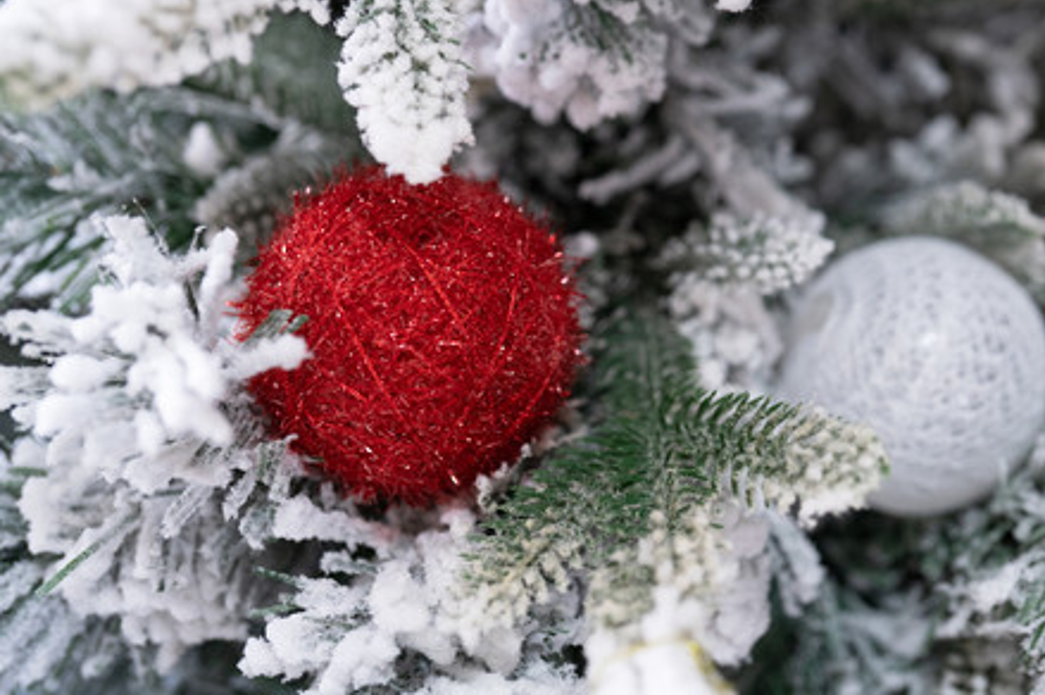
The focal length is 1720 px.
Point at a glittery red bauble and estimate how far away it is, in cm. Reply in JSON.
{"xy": [415, 332], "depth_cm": 35.8}
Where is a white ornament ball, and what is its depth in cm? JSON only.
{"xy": [924, 367], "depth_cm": 40.1}
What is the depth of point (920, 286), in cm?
41.1
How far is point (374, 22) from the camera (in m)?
0.342
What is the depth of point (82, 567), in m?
0.378
